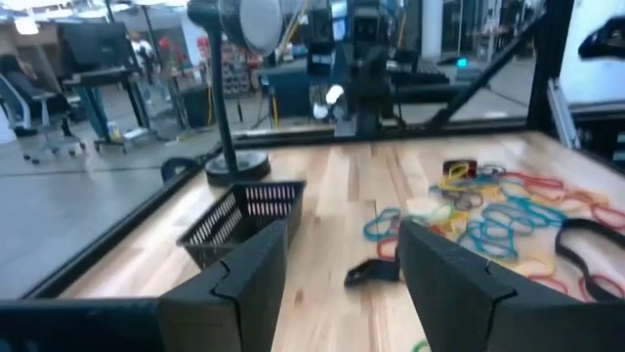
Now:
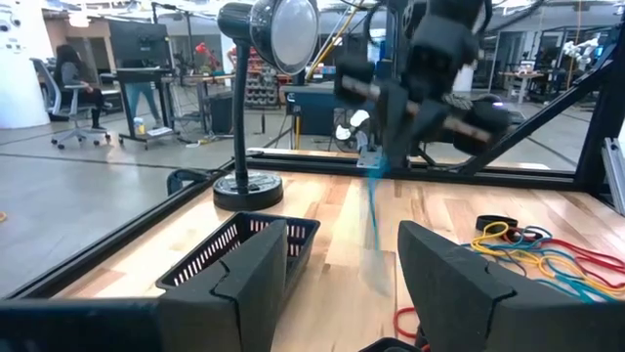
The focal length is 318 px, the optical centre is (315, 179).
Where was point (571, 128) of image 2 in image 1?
hidden
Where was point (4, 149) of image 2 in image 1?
out of view
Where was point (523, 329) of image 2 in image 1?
on the gripper
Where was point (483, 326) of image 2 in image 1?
on the gripper
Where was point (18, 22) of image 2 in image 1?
out of view
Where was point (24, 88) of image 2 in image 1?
out of view
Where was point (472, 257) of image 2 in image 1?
on the gripper
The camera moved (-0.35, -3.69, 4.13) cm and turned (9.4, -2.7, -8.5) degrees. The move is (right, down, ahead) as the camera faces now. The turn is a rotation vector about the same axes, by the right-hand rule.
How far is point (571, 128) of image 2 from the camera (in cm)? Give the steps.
In image 1: hidden, so can't triangulate
Depth ≈ 375.5 cm
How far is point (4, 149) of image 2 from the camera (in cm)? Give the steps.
In image 1: out of view, so can't triangulate
Depth ≈ 373.6 cm
